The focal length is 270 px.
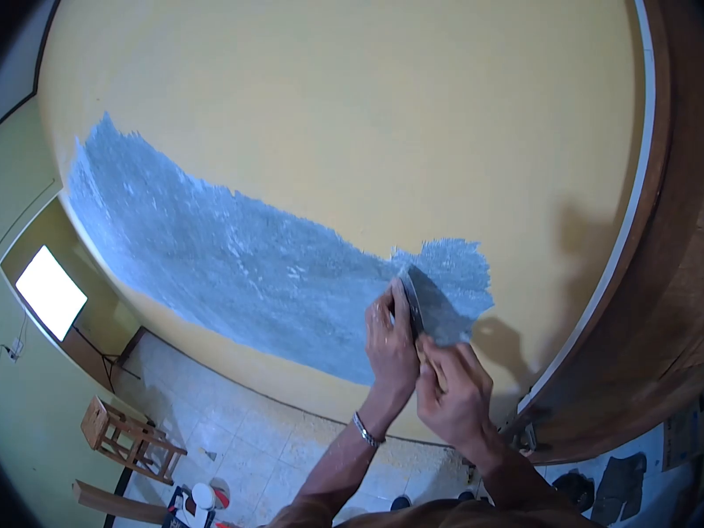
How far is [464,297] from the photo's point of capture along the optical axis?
387 millimetres

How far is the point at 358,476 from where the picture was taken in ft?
1.028

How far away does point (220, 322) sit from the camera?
87.2cm

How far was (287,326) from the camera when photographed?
683mm

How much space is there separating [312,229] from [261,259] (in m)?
0.168

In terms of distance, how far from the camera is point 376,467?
3.908ft

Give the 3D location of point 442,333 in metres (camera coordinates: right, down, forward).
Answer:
(0.165, 0.128, 0.465)

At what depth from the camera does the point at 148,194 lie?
522mm

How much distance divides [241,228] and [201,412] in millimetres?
2150

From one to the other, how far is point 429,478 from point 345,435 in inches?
51.38

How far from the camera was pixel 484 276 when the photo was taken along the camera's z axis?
0.349 m

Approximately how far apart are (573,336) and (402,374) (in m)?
0.235

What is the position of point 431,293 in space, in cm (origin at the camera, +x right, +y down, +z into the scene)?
(12.5, 4.7, 41.2)

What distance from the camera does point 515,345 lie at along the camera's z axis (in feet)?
1.389

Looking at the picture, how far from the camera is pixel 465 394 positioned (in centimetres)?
22.4

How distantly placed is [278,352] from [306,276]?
1.572 ft

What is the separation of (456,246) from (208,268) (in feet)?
1.959

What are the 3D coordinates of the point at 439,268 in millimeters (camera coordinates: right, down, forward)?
(123, 6, 369)
